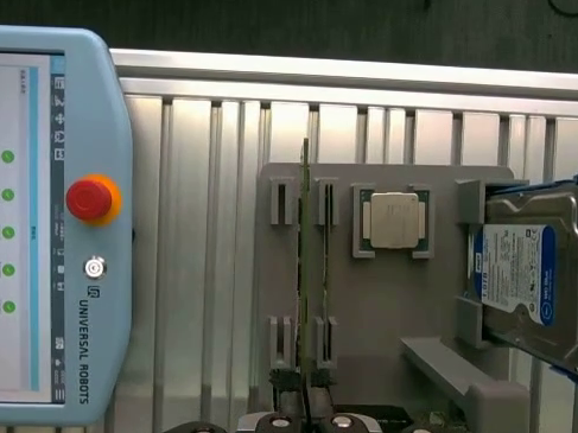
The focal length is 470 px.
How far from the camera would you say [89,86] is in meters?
0.34

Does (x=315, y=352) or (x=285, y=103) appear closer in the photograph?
(x=315, y=352)

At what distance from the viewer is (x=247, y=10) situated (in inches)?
48.91

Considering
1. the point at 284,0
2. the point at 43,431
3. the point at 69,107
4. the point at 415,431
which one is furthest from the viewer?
the point at 284,0

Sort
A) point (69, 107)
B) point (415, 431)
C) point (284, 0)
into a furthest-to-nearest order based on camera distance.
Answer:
point (284, 0) → point (69, 107) → point (415, 431)

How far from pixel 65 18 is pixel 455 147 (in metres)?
1.18

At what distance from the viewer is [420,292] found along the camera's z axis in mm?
381

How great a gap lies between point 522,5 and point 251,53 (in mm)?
751

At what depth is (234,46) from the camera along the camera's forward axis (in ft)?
4.05

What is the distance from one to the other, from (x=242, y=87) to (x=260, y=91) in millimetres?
15

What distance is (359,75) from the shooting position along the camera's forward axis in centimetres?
38.9

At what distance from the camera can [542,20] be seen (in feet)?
4.25

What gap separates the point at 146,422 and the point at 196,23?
109.7 cm

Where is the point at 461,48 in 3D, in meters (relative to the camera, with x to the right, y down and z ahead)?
(0.460, -0.450, 1.274)

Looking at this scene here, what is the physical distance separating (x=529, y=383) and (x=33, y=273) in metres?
0.41

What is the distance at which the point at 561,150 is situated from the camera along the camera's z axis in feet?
1.31

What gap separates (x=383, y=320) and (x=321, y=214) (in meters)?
0.10

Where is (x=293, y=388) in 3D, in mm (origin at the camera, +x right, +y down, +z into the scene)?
(1, 52, 138)

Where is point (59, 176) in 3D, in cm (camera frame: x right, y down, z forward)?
(-16.9, -3.0, 34.1)

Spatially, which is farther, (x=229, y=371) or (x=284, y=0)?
(x=284, y=0)

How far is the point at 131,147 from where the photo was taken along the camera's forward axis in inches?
13.63

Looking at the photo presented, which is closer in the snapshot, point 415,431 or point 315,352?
point 415,431

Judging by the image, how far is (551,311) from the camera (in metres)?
0.27
